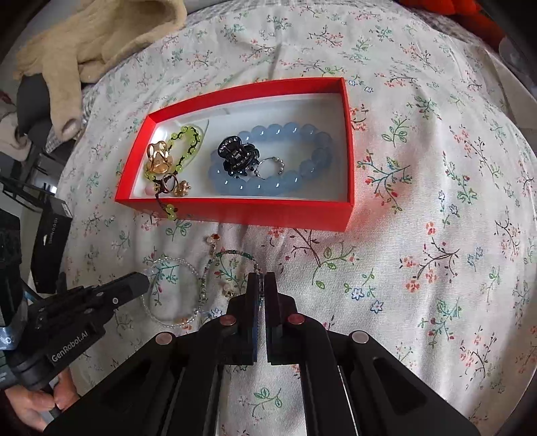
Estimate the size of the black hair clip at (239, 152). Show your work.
Physical size ≈ 2.3 cm
Edges: (223, 168), (251, 143)
Size in pixels = √((251 - 223)² + (168 - 143)²) = 38 px
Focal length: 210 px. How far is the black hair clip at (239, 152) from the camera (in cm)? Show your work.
Depth = focal length × physical size / size in pixels = 210 × 2.3 / 38 = 12.7 cm
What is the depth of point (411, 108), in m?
0.139
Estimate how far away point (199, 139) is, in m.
0.153
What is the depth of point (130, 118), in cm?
26.1
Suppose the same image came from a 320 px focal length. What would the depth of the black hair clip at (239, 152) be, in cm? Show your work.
Depth = focal length × physical size / size in pixels = 320 × 2.3 / 38 = 19.4 cm
